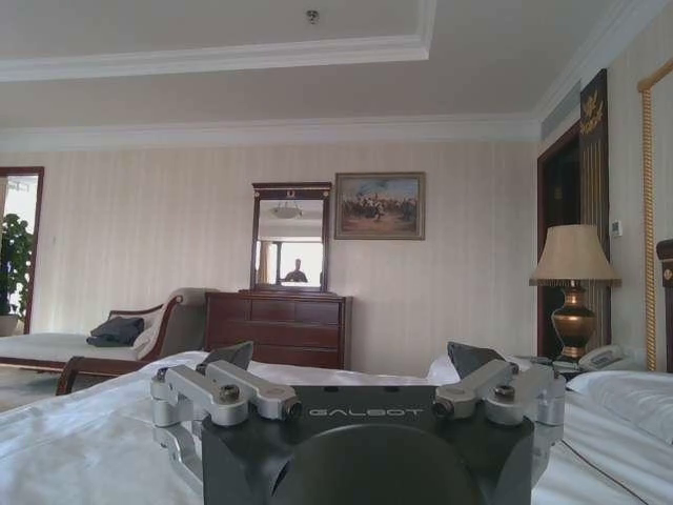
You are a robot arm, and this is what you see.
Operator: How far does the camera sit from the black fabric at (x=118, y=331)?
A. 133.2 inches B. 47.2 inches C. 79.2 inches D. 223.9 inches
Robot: A. 133.2 inches
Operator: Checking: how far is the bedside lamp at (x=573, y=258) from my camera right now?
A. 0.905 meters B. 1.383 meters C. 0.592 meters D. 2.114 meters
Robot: D. 2.114 meters
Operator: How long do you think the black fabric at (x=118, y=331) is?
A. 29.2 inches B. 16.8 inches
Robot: B. 16.8 inches
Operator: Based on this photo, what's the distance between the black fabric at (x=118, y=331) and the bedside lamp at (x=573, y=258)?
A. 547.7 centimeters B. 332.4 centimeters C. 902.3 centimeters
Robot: B. 332.4 centimeters
